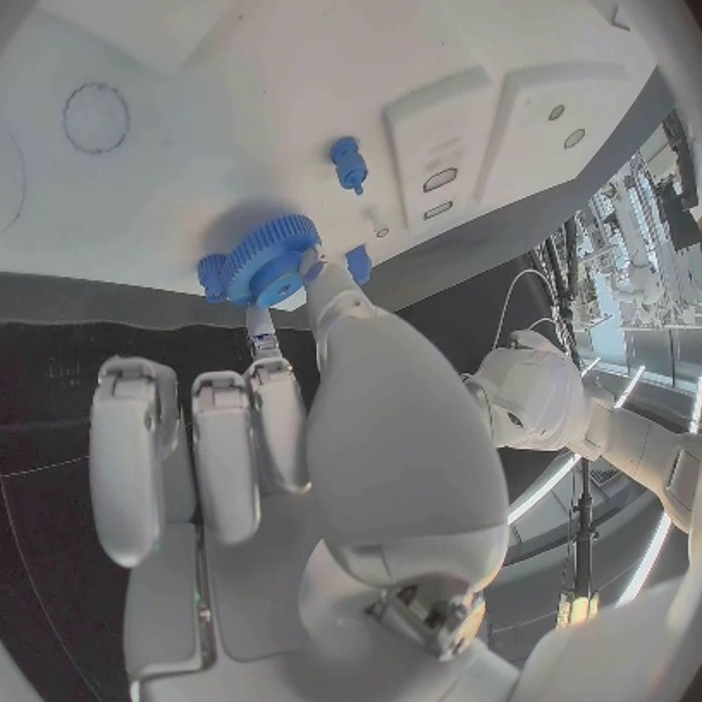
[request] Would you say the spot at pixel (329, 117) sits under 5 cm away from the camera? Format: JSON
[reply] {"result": false}
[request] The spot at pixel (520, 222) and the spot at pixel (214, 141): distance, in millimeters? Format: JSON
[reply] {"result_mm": 368}
